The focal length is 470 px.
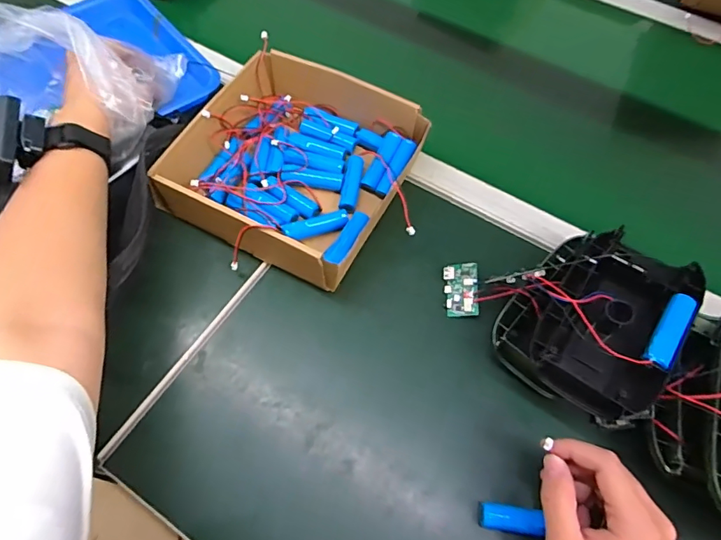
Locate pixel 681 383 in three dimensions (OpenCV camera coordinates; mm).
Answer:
(254, 90, 374)

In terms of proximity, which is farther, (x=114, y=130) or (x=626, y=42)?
(x=626, y=42)

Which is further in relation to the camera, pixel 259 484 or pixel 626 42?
pixel 626 42

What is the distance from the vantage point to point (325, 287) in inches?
17.93

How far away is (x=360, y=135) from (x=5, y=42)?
0.377m

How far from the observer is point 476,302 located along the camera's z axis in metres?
0.450

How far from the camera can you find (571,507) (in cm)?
31.6

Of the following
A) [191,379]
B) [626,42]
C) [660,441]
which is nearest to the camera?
[660,441]

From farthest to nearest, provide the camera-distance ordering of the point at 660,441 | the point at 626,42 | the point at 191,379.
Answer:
1. the point at 626,42
2. the point at 191,379
3. the point at 660,441

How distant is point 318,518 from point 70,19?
51.4cm

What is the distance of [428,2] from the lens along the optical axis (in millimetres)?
951

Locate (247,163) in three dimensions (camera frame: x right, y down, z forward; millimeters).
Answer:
(-122, -115, 512)

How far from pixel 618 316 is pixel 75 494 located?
389mm

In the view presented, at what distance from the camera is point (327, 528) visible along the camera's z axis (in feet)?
1.233

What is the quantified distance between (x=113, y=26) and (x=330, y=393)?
574 millimetres

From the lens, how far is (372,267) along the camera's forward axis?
478 millimetres

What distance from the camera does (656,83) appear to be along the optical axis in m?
0.860

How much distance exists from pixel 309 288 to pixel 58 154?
0.244 meters

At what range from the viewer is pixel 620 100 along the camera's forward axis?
2.968 feet

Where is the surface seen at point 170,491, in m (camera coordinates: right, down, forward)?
(-0.153, 0.178, 0.382)

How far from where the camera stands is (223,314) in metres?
0.457

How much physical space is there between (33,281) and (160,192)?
0.190 metres

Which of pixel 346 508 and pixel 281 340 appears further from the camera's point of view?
pixel 281 340
